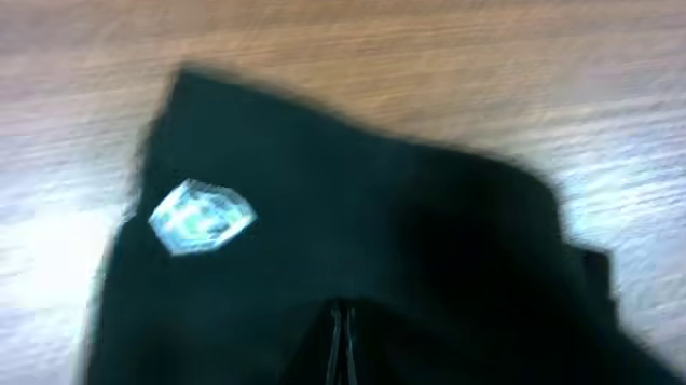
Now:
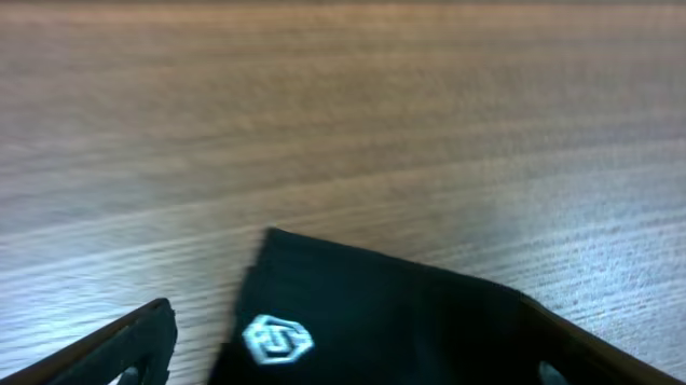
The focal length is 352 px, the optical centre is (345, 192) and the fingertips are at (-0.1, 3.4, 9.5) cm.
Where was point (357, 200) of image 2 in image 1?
[317, 52]
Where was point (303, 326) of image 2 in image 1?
[239, 194]
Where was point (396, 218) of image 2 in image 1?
[369, 78]
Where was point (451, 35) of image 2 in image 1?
out of view
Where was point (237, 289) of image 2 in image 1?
[147, 153]
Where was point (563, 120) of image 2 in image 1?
out of view
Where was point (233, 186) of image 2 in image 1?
[148, 22]
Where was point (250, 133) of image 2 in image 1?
out of view
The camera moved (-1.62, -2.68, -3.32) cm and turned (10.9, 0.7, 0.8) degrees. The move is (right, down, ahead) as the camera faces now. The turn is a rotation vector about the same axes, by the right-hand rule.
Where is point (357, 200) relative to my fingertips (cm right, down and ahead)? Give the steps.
Match in image 1: (317, 52)
Lens distortion: small
With the camera's turn undone = (317, 52) rotated by (-10.9, -0.7, -0.8) degrees = (313, 125)
Parallax in y = 125 - 200 = -75 px
Pixels from centre = 125 - 192 = -67 px
Depth = (focal length · move down - pixels from centre · move ahead) / parallax = (352 · (-2.68) - (-67) · (-3.32)) / (-75) = (-943.36 - 222.44) / (-75) = -1165.8 / (-75) = 15.5 cm
Right of the camera = (x - centre x) · depth / focal length = (357 - 345) · 15.5 / 352 = 0.5 cm
Down from the camera = (y - centre y) · depth / focal length = (200 - 192) · 15.5 / 352 = 0.4 cm
Offset = (right, down, depth) - fingertips = (0.5, 0.4, 15.5) - (-0.1, 3.4, 9.5) = (0.6, -3.0, 6.0) cm
Between the fingers? no
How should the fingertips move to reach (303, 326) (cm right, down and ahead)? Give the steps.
Match in image 1: (239, 194)
Lens distortion: small
With the camera's turn undone = (239, 194) rotated by (-10.9, -0.7, -0.8) degrees = (233, 264)
Parallax in x = 233 - 303 = -70 px
Pixels from centre = 233 - 345 = -112 px
Depth = (focal length · move right - pixels from centre · move ahead) / parallax = (352 · (-1.62) - (-112) · (-3.32)) / (-70) = (-570.24 - 371.84) / (-70) = -942.08 / (-70) = 13.5 cm
Right of the camera = (x - centre x) · depth / focal length = (303 - 345) · 13.5 / 352 = -1.6 cm
Down from the camera = (y - centre y) · depth / focal length = (326 - 192) · 13.5 / 352 = 5.1 cm
Offset = (right, down, depth) - fingertips = (-1.6, 5.1, 13.5) - (-0.1, 3.4, 9.5) = (-1.5, 1.7, 4.0) cm
Between the fingers? no
